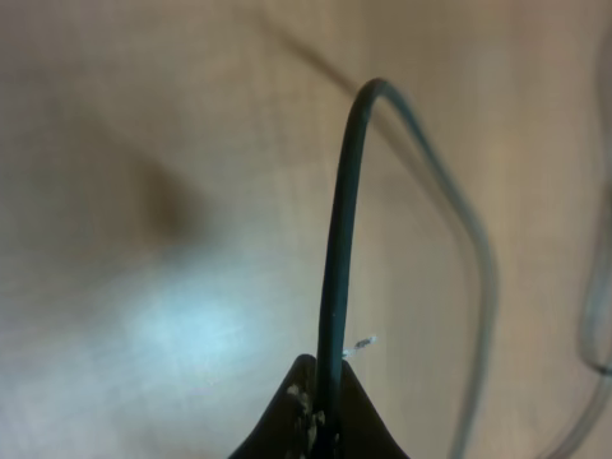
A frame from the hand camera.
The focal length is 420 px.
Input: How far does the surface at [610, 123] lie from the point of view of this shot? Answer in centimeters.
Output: 26.2
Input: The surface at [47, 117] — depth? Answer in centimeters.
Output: 11.3
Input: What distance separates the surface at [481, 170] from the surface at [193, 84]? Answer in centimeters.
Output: 14.5
